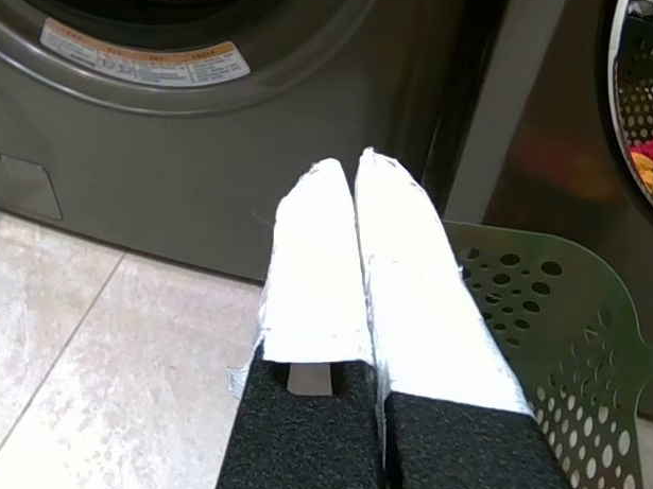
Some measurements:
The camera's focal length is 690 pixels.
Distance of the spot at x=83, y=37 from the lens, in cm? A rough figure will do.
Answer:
74 cm
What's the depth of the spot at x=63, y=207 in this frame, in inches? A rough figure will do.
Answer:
37 in
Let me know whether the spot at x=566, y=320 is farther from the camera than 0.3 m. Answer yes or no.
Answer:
yes
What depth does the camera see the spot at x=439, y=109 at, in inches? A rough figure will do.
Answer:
27 in
